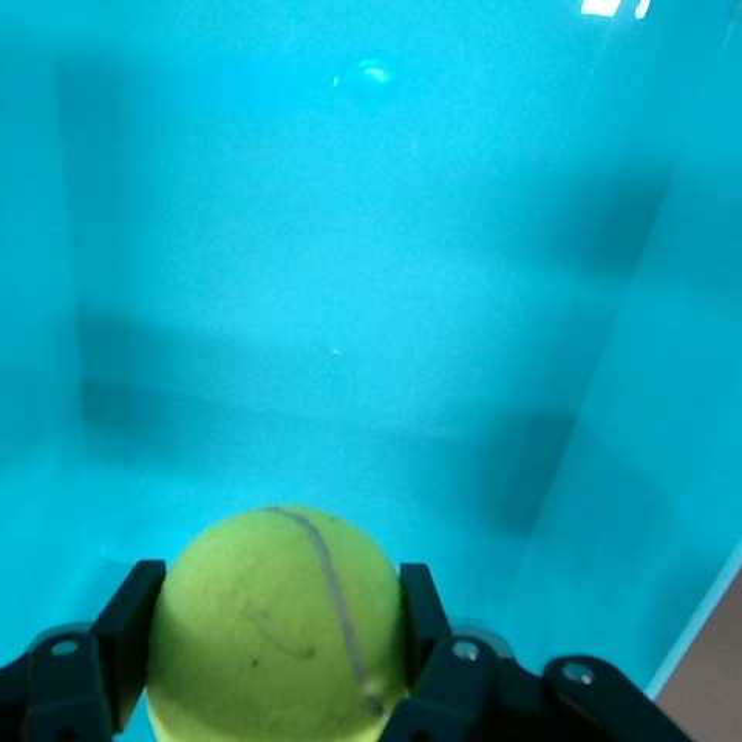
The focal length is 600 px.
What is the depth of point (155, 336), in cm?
25.6
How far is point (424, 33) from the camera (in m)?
0.19
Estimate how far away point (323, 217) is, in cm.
22.6
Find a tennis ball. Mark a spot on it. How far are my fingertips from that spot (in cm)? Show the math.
Where the fingertips would meet: at (286, 591), depth ≈ 16.4 cm
Tennis ball: at (274, 617), depth ≈ 12.3 cm
Ahead = object depth - fingertip depth = 12.3 - 16.4 = -4.1 cm
Right of the fingertips ≈ 0.0 cm
Down from the fingertips ≈ -0.9 cm
Distance = √(ahead² + right² + down²) = √((-4.1)² + 0.0² + (-0.9)²) = 4.2 cm
